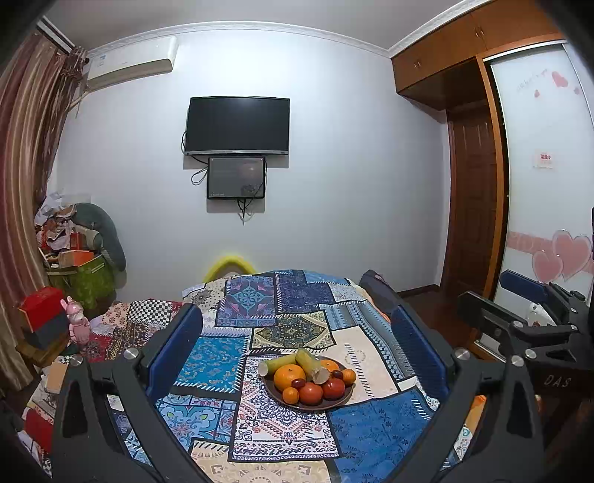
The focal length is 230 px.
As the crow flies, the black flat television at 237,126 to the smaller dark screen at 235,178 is 1.2 ft.
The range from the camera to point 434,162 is 6.4 ft.
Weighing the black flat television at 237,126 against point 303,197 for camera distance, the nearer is the black flat television at 237,126.
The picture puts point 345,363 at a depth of 1.6 ft.
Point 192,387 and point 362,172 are 5.9 ft apart.
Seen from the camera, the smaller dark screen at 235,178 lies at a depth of 4.8 ft.
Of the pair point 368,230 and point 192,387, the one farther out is point 368,230.
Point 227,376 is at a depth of 1.4 ft.
